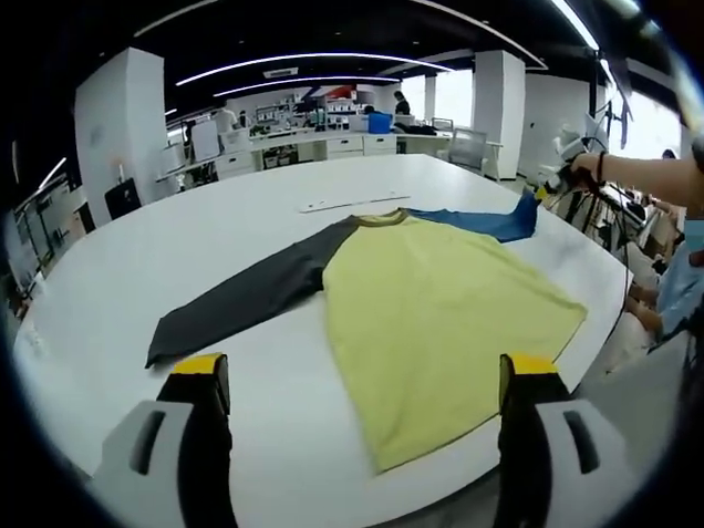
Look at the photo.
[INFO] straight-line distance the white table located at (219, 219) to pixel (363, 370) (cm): 54.3
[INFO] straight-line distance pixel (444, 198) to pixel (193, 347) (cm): 64.9
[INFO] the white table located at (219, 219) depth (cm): 54.9
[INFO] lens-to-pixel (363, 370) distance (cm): 21.8
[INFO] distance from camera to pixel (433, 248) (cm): 38.5
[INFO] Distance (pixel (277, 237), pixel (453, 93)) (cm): 646.7
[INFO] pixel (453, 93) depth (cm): 440.7
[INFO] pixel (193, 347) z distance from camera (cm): 23.1
